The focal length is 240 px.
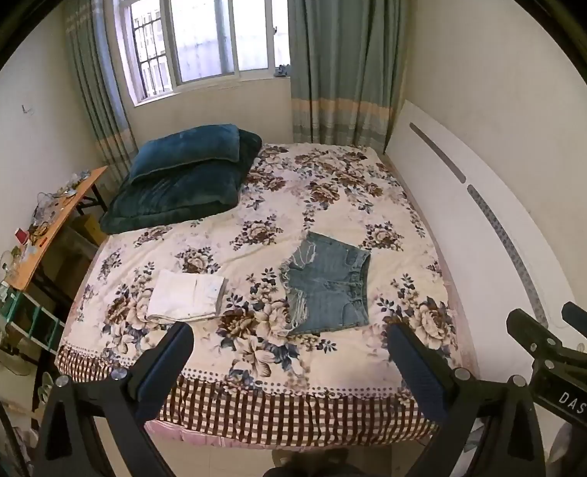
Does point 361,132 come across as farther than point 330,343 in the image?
Yes

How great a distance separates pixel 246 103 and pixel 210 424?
6.292 feet

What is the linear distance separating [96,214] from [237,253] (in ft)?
5.753

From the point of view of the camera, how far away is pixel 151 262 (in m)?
0.936

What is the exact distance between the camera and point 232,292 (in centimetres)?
83.8

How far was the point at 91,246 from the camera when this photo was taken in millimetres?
1400

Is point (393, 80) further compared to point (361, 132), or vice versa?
point (361, 132)

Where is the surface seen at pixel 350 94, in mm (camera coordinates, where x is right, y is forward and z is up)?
(412, 1460, 1048)

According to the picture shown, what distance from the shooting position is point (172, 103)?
153.8cm

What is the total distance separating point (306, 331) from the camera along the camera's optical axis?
2.385 ft

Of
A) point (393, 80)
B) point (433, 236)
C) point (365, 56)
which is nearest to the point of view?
point (433, 236)

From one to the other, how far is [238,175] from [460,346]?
1.303 m

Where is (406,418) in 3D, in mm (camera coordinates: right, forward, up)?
(349, 502, -535)

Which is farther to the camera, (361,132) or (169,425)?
(361,132)

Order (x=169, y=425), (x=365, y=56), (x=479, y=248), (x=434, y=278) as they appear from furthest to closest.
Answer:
(x=365, y=56), (x=434, y=278), (x=479, y=248), (x=169, y=425)

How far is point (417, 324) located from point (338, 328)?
300 mm

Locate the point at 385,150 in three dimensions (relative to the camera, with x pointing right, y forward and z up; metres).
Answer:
(0.717, 1.666, 0.690)

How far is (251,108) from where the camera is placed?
162.1cm

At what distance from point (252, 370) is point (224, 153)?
1027 millimetres

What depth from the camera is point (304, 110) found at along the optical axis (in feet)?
5.057

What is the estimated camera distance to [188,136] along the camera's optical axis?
118.2 cm

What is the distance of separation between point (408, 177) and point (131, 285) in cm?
162.2

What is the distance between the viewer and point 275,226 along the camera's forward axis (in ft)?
3.515
